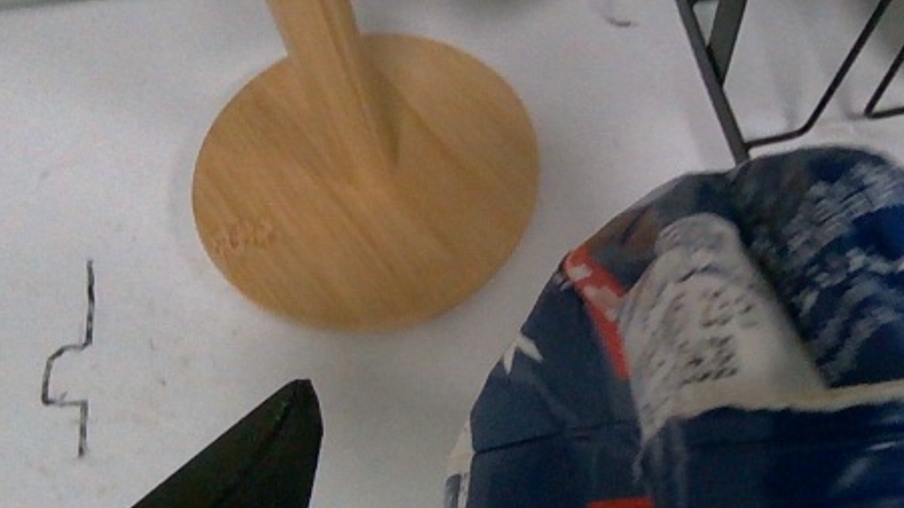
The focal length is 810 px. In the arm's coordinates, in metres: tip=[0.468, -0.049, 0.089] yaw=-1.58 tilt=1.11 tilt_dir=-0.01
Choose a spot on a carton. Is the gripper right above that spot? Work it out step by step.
Carton: pixel (802, 428)
Where the gripper would land: (630, 390)
Gap right in the image ~ 0.007 m
Gap up in the image ~ -0.020 m
Image right, in the arm's axes = (cos(yaw), sin(yaw)) = (cos(-1.58), sin(-1.58)) = (-0.009, -1.000)
Image up, in the arm's axes = (-sin(yaw), cos(yaw)) = (1.000, -0.009)
Move = gap right * image right + gap up * image up = 0.007 * (-0.009, -1.000) + (-0.020) * (1.000, -0.009) = (-0.020, -0.007) m
Target = tip + move = (0.468, -0.049) + (-0.020, -0.007) = (0.448, -0.056) m
Length of the move = sqrt((-0.020)**2 + (-0.007)**2) = 0.021 m
Lined up (within 0.02 m)? 0.021 >= 0.02, so no
